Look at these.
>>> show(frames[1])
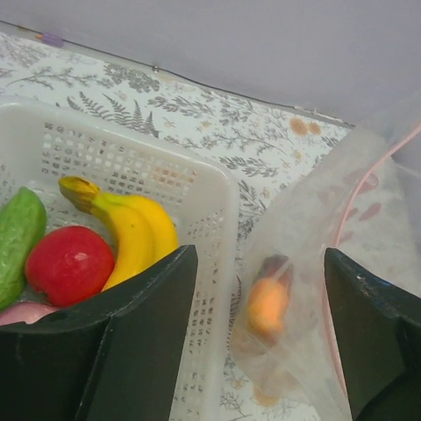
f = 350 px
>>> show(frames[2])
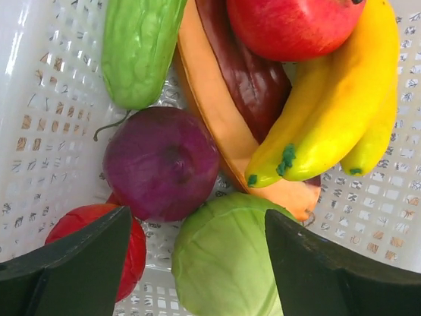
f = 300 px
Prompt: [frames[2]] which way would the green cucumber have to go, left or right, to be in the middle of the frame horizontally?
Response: right

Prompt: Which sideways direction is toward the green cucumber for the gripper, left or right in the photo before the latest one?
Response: left

